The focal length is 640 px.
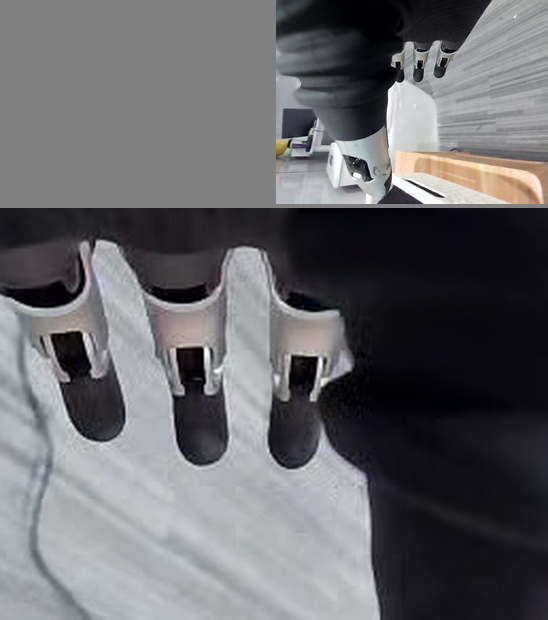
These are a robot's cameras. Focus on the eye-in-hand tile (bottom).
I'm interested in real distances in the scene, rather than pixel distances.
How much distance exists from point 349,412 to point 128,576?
31.44 inches

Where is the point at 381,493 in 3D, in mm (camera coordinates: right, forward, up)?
(10, 62, -8)

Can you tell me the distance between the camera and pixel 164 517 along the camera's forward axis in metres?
0.887

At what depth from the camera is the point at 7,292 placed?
13.2 centimetres

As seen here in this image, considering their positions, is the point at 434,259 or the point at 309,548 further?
the point at 309,548

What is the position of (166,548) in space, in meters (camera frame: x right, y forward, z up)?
(-0.148, 0.871, -0.185)

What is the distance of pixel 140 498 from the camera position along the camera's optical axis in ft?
2.849

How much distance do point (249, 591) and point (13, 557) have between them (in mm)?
376

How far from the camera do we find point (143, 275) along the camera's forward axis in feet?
0.445

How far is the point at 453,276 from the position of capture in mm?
54

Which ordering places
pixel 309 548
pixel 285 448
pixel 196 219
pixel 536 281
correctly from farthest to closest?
1. pixel 309 548
2. pixel 285 448
3. pixel 196 219
4. pixel 536 281

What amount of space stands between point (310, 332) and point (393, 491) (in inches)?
3.33

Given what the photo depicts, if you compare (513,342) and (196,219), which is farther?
(196,219)

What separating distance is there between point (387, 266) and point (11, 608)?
725 millimetres

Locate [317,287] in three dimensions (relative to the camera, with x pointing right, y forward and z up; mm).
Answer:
(4, 65, 12)

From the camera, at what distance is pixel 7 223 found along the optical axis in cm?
9.5

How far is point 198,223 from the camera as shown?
0.084 m

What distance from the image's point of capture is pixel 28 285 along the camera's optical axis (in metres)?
0.126

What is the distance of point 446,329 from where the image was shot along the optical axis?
55 mm

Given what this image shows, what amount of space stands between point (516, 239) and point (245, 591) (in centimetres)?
95.5

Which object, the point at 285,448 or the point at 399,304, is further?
the point at 285,448

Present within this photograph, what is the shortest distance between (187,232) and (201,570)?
2.818 feet

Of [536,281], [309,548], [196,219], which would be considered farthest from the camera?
[309,548]
